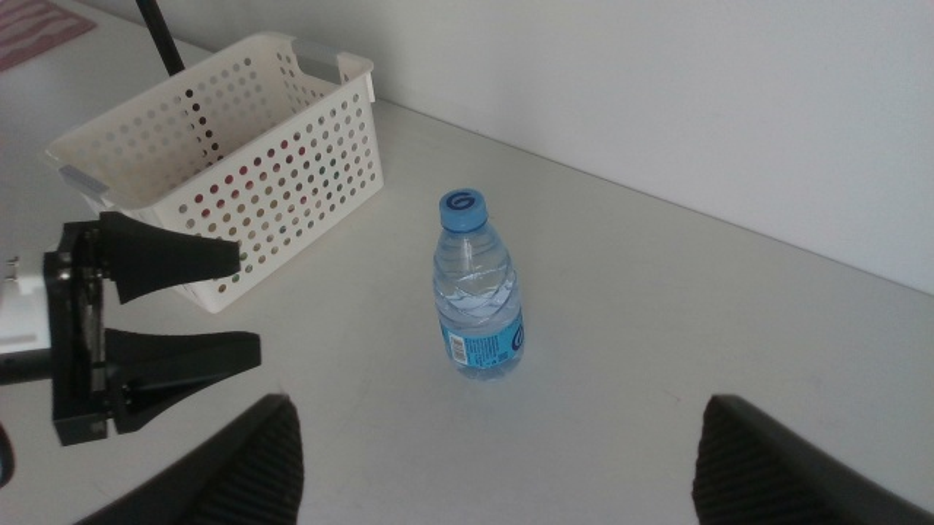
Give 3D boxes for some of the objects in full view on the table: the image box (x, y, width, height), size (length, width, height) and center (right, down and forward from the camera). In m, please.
1. clear plastic water bottle: [433, 188, 91, 191]; [0.053, 0.046, 0.158]; [0.008, 0.031, 0.476] m

